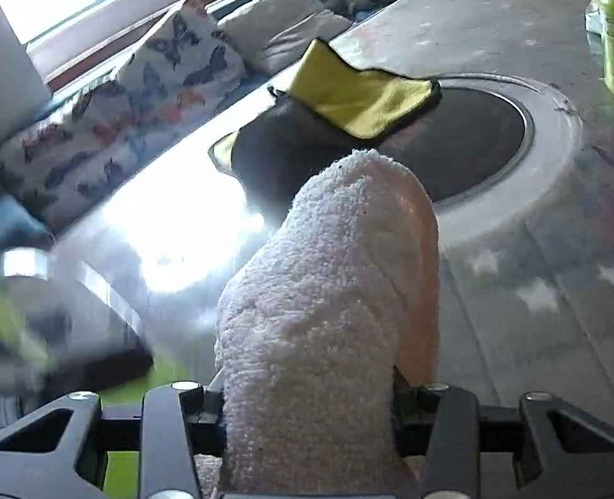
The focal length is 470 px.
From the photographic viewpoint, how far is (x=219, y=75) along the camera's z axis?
1.918 m

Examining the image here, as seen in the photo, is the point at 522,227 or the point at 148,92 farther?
the point at 148,92

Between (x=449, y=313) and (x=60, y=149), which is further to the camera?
(x=60, y=149)

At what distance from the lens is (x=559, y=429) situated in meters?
0.075

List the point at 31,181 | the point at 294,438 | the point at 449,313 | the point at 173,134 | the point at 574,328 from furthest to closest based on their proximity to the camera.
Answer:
the point at 173,134 > the point at 31,181 > the point at 449,313 > the point at 574,328 > the point at 294,438

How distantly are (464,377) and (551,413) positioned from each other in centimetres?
14.4

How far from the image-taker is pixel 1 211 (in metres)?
1.275

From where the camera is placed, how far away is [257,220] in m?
0.397

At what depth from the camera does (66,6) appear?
7.321 feet

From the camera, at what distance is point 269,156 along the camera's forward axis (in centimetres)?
43.3

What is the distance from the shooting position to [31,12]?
211.2 cm

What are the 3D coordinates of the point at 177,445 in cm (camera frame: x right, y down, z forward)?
(-2.1, 3.2, 7.1)

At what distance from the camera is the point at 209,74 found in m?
1.898

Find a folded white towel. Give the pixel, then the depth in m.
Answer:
[333, 294], 0.108 m

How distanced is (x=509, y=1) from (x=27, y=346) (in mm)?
824

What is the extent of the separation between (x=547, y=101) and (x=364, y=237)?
36.8 cm

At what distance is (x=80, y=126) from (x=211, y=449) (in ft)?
5.874

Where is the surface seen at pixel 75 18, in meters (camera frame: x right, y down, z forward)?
(-1.316, -1.317, 2.222)
